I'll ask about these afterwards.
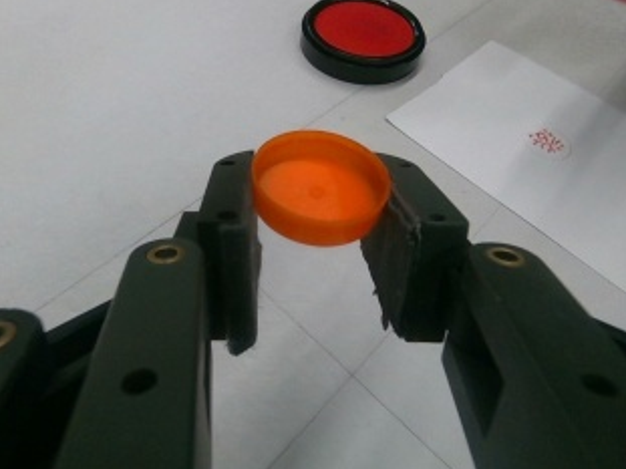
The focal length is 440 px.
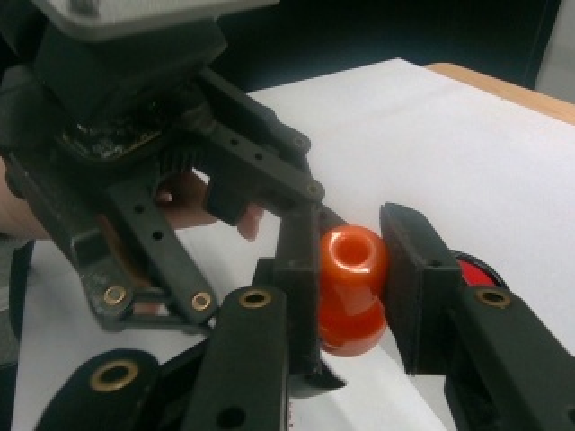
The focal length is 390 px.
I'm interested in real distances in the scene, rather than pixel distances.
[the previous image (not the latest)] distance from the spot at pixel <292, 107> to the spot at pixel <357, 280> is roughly 10 centimeters
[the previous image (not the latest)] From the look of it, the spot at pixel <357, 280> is 17 centimeters from the camera.
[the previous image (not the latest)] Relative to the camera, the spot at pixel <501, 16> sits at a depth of 29 centimeters.
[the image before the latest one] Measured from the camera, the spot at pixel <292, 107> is 22 centimeters away.
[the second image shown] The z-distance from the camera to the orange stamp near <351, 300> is 9 centimeters.
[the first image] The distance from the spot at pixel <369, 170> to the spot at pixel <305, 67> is 17 centimeters.
